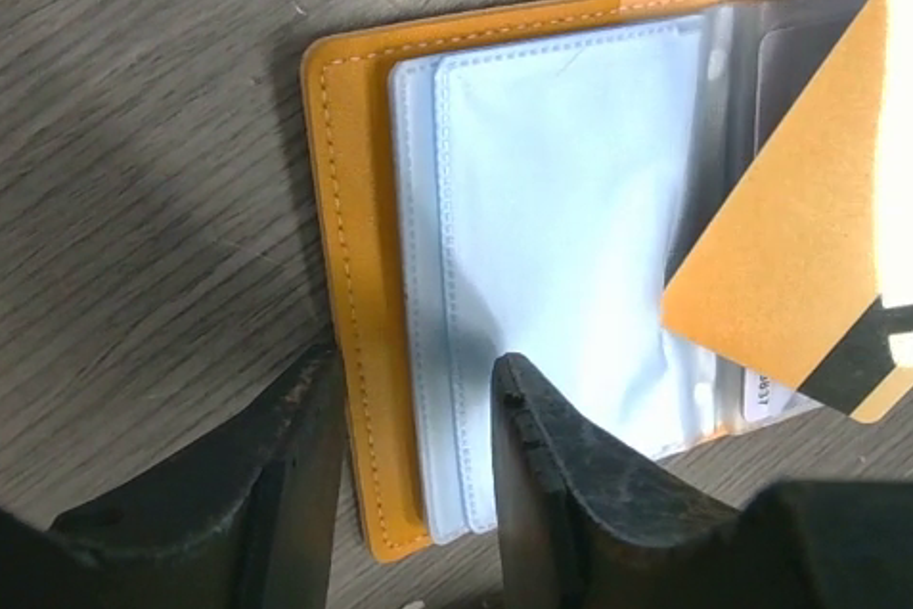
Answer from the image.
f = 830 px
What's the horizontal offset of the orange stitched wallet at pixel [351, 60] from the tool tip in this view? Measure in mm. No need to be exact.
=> 9 millimeters left
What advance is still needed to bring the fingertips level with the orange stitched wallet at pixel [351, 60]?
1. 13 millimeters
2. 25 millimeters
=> 2. 25 millimeters
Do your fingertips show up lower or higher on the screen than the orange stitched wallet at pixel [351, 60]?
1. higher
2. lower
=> 2. lower
